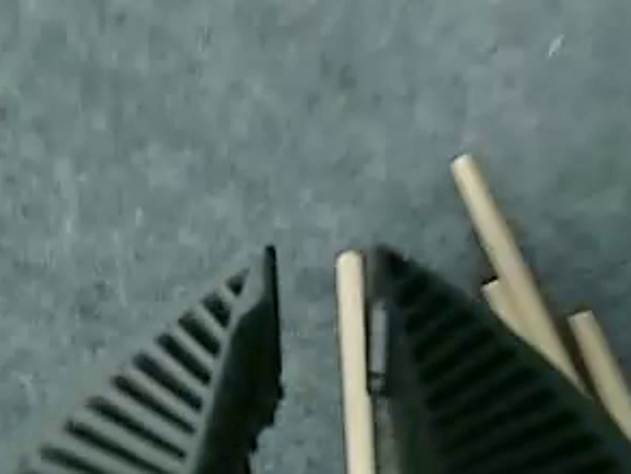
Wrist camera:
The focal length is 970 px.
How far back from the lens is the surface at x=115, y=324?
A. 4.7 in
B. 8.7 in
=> B
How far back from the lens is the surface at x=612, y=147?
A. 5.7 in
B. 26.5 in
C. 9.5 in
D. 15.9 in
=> C
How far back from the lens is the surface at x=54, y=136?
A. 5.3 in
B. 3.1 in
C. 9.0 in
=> C
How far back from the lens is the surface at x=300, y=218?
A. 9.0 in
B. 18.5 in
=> A
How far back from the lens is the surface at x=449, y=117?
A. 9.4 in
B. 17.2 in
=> A
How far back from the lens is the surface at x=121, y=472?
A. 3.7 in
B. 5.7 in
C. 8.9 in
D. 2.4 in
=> A
